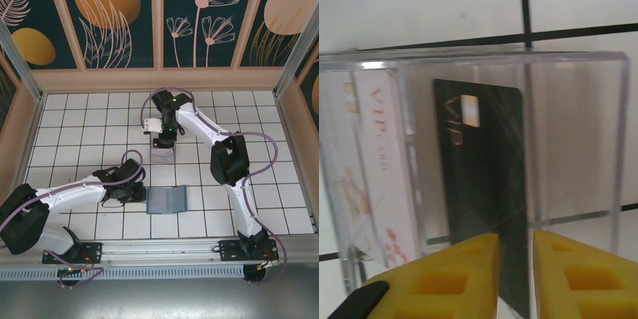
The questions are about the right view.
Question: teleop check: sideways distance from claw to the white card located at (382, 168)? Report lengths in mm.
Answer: Around 49 millimeters to the left.

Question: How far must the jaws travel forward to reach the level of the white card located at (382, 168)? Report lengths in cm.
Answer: Estimated 2.9 centimeters.

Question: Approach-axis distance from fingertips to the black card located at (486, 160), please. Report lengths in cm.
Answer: Approximately 2.5 centimeters.

